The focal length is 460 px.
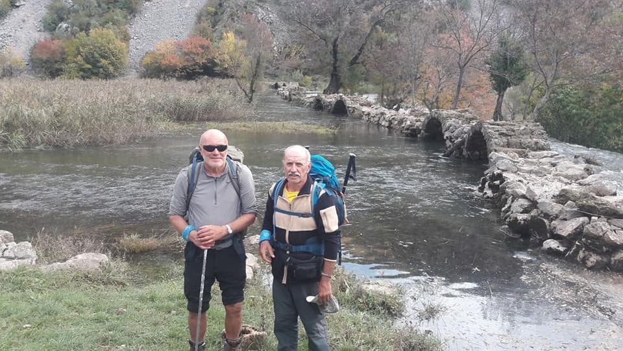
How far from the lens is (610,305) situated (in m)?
5.11

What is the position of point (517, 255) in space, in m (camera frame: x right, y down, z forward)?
(3.00, 1.17, 6.74)

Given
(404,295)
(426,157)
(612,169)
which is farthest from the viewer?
(426,157)

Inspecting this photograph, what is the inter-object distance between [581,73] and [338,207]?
16.6 metres

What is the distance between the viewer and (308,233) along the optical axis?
114 inches

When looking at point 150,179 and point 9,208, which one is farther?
point 150,179

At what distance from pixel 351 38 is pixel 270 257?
108ft

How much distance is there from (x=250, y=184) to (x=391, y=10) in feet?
115

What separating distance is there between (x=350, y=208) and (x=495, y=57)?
43.6 feet

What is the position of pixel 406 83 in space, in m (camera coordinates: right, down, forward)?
(6.07, -5.86, 29.55)

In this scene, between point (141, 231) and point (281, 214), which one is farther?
point (141, 231)

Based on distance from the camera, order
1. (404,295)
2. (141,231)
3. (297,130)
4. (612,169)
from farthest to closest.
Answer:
(297,130)
(612,169)
(141,231)
(404,295)

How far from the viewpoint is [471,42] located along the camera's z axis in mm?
22406

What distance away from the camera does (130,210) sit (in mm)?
8383

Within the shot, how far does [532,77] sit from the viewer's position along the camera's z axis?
25250 millimetres

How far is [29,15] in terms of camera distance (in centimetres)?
6800

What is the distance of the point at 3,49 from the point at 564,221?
6135cm

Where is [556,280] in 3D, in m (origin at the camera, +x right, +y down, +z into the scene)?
(3.08, 1.32, 5.82)

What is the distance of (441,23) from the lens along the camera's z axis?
27.9m

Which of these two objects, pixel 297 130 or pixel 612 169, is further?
pixel 297 130

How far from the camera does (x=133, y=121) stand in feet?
51.4

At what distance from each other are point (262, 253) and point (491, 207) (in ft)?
24.2

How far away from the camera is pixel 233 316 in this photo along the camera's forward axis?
3.26 meters
